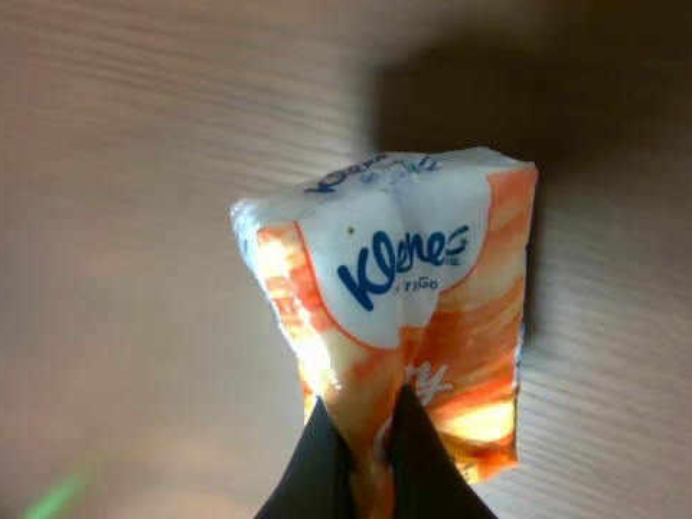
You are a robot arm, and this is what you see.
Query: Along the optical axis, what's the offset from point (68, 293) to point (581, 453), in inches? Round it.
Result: -2
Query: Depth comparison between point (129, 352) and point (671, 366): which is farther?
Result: point (129, 352)
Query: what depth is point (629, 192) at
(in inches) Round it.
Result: 4
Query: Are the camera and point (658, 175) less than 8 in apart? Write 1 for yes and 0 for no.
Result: 1
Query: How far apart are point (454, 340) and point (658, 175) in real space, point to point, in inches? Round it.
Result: 2
